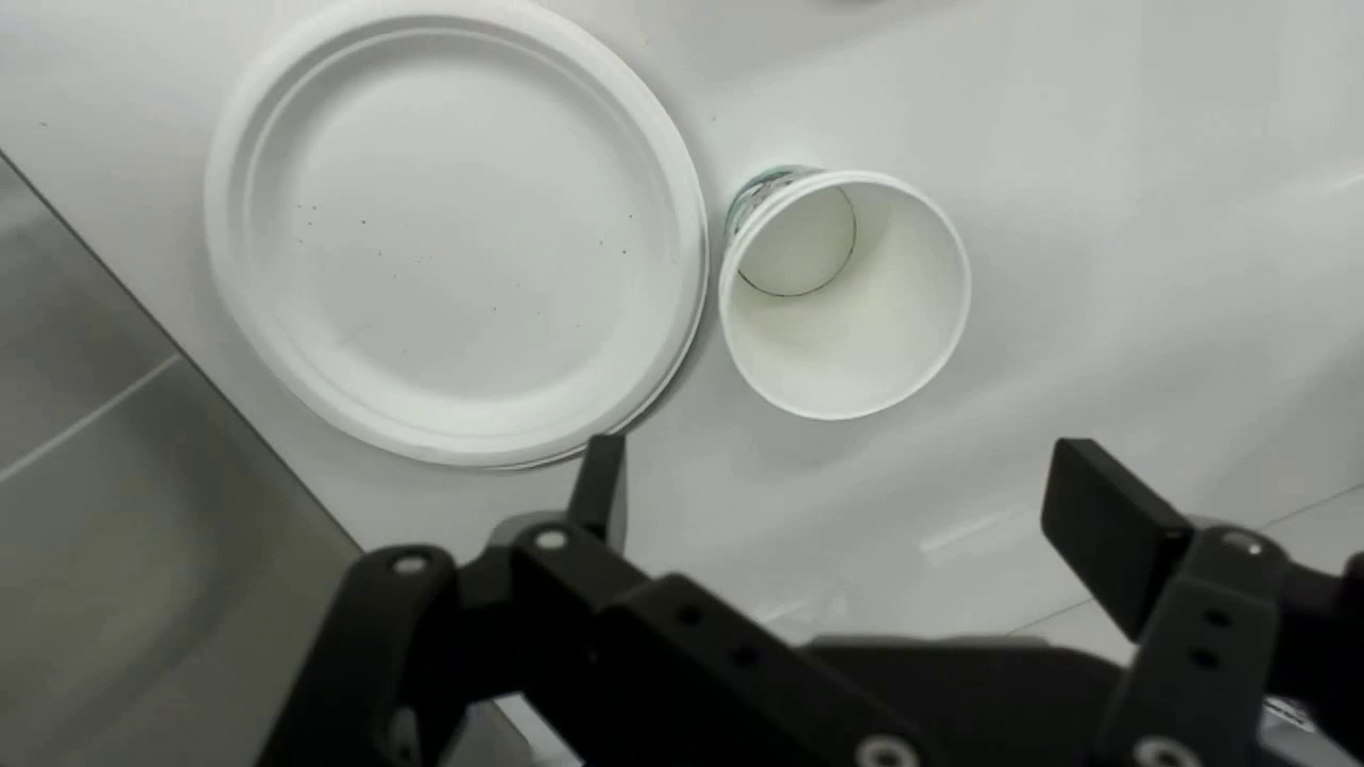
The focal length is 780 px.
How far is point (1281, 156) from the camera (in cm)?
38.6
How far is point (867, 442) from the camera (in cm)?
44.2
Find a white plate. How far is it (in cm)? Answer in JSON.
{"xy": [456, 209], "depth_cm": 37.0}
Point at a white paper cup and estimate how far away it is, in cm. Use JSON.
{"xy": [845, 273], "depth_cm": 39.6}
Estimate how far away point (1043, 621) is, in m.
0.509
